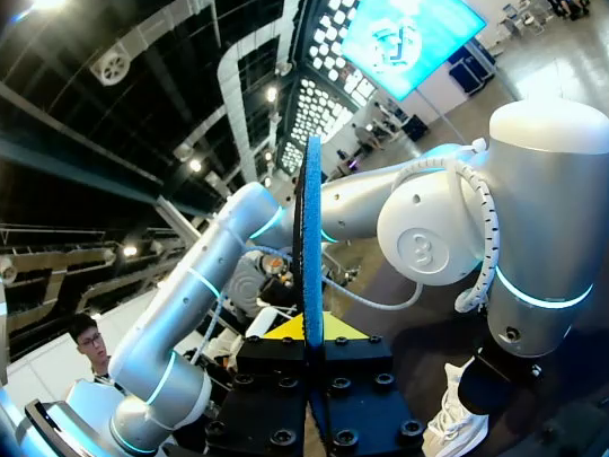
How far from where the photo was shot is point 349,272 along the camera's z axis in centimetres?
329.5

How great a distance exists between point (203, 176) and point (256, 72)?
12.291 feet

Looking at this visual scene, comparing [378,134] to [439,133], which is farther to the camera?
[378,134]

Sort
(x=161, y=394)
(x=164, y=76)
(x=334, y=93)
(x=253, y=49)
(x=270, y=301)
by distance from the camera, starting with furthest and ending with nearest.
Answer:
1. (x=334, y=93)
2. (x=253, y=49)
3. (x=164, y=76)
4. (x=270, y=301)
5. (x=161, y=394)

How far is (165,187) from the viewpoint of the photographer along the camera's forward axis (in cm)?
610.4

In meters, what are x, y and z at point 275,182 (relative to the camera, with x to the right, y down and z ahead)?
(-0.950, -1.516, 7.683)

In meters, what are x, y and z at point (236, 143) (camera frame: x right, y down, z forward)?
(-2.175, -2.660, 6.972)

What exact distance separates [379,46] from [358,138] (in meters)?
6.181

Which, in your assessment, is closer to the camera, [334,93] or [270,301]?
[270,301]

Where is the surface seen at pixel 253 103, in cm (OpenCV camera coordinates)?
(-163.6, -388.6, 656.2)

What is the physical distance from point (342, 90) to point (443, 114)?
3.311 meters

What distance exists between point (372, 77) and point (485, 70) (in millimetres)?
4565

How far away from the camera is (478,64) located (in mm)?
3231

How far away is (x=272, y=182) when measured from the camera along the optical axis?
769.6 centimetres

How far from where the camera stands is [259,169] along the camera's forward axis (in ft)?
25.617

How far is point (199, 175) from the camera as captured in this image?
7.214 metres

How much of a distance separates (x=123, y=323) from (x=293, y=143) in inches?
278.59

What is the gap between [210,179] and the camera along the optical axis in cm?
738.9

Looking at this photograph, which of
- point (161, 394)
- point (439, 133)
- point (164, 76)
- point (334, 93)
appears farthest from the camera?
point (334, 93)

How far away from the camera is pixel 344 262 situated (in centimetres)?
381.8

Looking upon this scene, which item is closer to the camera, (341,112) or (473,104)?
(473,104)

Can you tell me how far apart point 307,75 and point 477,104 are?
5487mm

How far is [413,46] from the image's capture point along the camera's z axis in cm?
102.0
